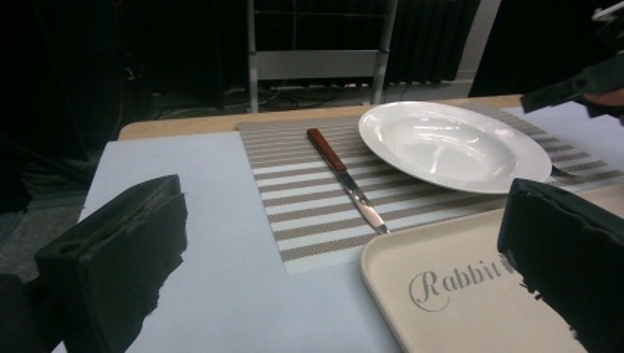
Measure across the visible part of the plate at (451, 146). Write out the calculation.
True size ≈ 20.5 cm
Edges: (360, 124), (550, 171)
Apparent size = sqrt((550 - 360)^2 + (171 - 124)^2) = 196 px
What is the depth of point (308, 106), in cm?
207.1
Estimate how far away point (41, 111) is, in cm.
116.1
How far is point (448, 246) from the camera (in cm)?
27.3
